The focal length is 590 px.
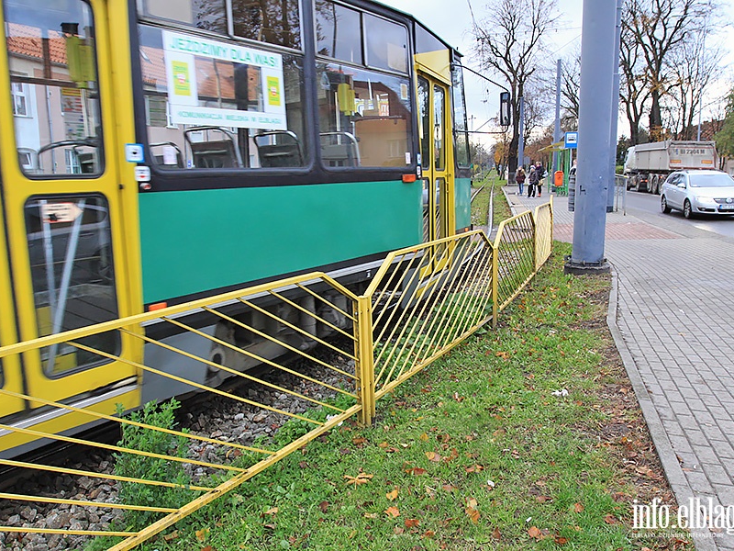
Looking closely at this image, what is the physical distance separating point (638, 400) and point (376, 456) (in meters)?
2.07

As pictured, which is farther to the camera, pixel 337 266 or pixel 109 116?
pixel 337 266

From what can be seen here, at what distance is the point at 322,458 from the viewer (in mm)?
3688

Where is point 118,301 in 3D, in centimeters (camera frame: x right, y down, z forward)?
(-150, 16, 354)

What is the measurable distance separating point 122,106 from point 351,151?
2.37m

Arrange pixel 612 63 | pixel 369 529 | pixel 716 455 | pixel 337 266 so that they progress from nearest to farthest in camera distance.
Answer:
pixel 369 529, pixel 716 455, pixel 337 266, pixel 612 63

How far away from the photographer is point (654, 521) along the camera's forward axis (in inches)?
117

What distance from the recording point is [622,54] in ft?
162

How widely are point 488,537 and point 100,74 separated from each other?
3.31 metres

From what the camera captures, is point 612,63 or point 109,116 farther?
point 612,63

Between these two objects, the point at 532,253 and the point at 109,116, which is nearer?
the point at 109,116

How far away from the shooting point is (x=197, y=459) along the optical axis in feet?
12.7

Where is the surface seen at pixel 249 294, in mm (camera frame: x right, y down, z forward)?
(-660, 105, 3286)

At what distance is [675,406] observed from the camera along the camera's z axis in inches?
169

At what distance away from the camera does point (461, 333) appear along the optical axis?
231 inches

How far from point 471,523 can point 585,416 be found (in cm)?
159

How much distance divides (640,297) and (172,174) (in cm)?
641

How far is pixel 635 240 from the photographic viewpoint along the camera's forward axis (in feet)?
45.1

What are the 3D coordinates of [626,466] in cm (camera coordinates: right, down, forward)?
(155, 114, 351)

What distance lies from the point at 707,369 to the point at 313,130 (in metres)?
3.92

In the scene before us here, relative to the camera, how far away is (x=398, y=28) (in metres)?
6.18

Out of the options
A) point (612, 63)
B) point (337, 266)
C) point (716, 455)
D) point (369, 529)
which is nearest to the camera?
point (369, 529)

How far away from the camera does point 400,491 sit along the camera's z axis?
3337mm
